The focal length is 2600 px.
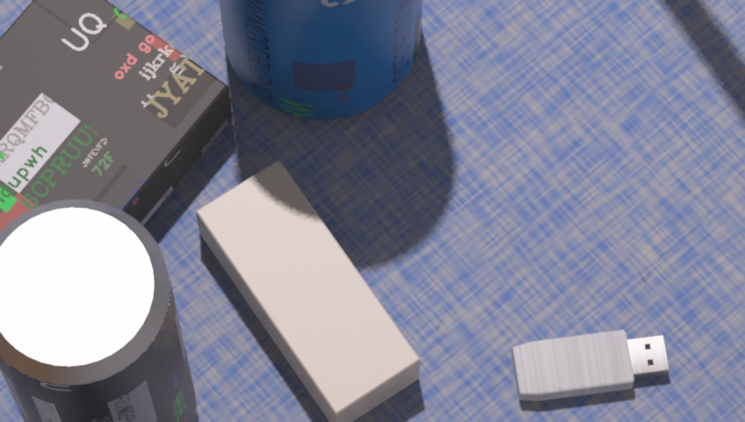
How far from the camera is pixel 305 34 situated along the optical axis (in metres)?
0.793

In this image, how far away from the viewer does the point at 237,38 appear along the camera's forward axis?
32.56 inches

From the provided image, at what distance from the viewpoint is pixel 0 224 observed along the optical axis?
81.9 centimetres

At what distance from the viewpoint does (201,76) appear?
83.7 cm

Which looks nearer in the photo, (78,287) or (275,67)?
(78,287)

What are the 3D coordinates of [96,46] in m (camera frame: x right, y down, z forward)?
(-0.089, -0.053, 0.840)

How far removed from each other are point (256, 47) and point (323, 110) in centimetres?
4.3

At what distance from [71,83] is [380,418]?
5.78 inches

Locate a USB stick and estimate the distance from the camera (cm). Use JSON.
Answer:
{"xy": [586, 364], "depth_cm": 82.6}

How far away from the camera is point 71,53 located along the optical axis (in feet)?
2.754

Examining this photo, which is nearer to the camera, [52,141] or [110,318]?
[110,318]

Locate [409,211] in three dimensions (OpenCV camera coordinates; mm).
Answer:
(12, 0, 852)

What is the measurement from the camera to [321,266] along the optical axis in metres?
0.823

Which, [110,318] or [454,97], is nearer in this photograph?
[110,318]

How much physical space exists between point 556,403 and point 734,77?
0.422 ft

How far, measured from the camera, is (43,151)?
0.828 meters

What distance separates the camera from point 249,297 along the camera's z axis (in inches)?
32.66

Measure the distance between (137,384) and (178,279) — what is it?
128 millimetres
